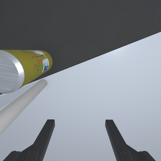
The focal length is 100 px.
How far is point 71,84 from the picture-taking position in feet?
3.62

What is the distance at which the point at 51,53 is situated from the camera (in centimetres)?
23.1

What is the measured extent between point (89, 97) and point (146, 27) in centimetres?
99.4

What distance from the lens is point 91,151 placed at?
1411mm

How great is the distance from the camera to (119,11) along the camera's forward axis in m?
0.21

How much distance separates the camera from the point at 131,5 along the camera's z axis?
202mm

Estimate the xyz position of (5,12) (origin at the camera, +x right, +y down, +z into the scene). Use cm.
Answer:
(-16.5, -15.0, 20.3)

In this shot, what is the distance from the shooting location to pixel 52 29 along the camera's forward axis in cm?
21.5

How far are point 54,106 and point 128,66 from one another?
38.45 inches

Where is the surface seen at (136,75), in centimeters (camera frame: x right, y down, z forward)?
(64.4, -5.6, 108.3)

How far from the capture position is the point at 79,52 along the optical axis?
23.2 cm

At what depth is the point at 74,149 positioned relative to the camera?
4.583 feet

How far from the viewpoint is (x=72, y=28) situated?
0.706 ft

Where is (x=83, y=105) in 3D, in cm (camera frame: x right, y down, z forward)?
(4.0, 30.5, 118.8)
